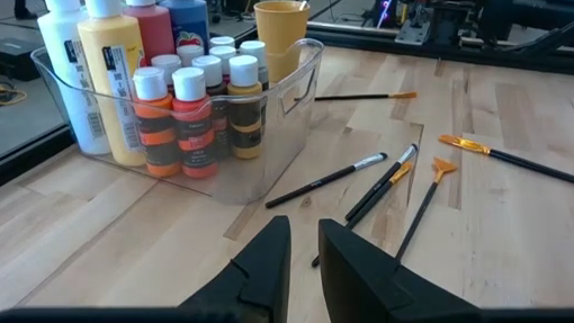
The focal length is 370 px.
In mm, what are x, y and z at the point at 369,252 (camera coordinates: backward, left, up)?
(-81, -18, -20)

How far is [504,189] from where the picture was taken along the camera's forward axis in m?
0.356

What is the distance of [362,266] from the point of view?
7.4 centimetres

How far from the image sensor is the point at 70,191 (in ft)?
1.098

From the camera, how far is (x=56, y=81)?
1.117ft

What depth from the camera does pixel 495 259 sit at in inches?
11.14

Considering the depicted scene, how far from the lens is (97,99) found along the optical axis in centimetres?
32.7

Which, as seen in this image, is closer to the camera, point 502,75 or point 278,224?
point 278,224

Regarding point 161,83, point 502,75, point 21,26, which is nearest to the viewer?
point 161,83

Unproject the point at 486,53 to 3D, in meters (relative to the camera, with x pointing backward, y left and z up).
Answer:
(-0.662, -0.354, 0.191)

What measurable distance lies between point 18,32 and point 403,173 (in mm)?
4078

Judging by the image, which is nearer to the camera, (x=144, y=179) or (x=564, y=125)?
(x=144, y=179)

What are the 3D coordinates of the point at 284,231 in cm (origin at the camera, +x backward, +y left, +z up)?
(-9.4, 0.1, -1.8)

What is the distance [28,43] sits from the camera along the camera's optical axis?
300.5 cm

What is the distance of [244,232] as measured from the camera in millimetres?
285

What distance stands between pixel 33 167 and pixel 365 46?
0.607 metres

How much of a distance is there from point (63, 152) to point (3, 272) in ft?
0.555

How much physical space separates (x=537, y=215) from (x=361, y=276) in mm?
329

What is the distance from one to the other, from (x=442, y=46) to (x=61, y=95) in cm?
62.9

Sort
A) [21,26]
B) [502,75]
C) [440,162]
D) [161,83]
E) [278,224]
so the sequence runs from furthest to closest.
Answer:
1. [21,26]
2. [502,75]
3. [440,162]
4. [161,83]
5. [278,224]

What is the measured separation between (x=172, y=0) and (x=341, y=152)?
0.238m

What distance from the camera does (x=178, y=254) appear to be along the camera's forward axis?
268 mm

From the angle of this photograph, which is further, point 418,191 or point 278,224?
point 418,191
